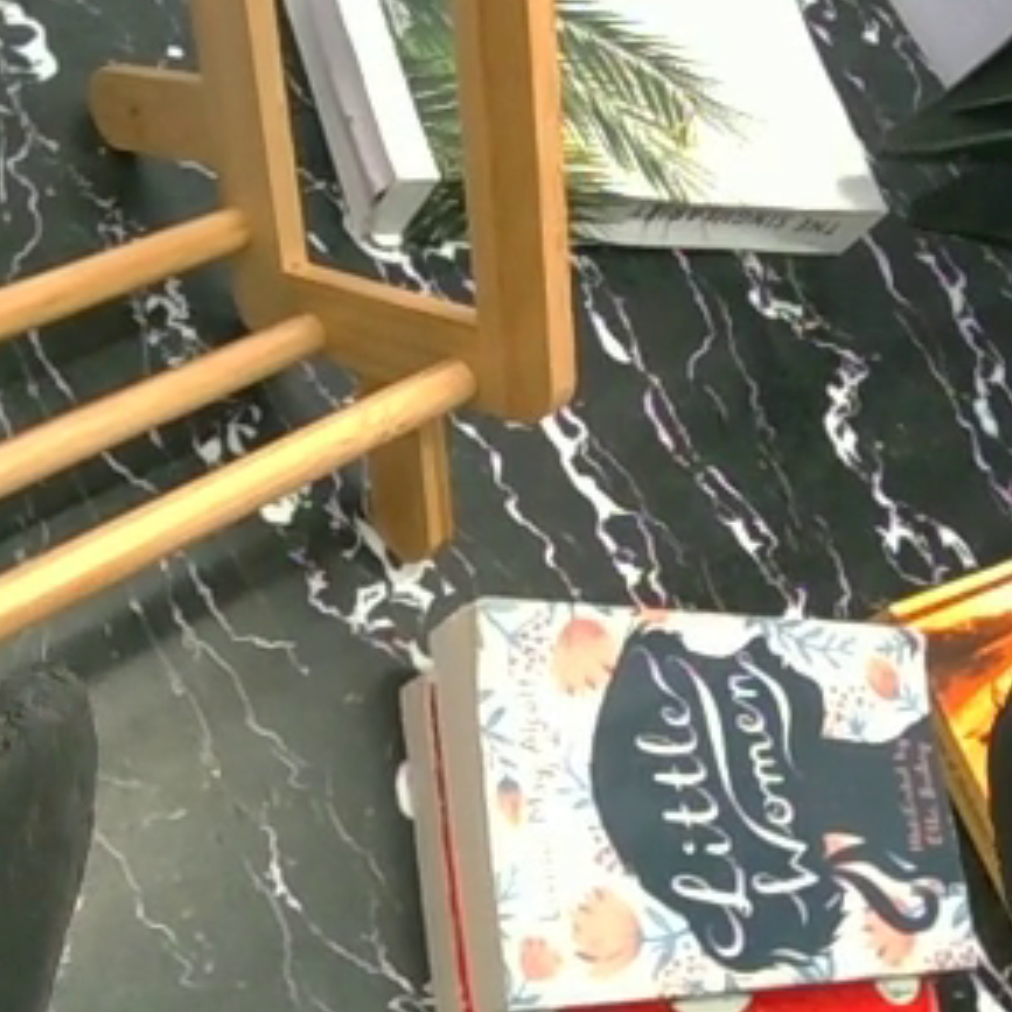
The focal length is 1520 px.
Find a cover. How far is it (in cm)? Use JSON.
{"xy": [712, 828], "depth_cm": 50.9}
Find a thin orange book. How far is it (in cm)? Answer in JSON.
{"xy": [992, 621], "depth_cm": 66.4}
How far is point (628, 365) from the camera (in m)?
0.646
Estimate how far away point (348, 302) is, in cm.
50.3
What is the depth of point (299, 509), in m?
0.531
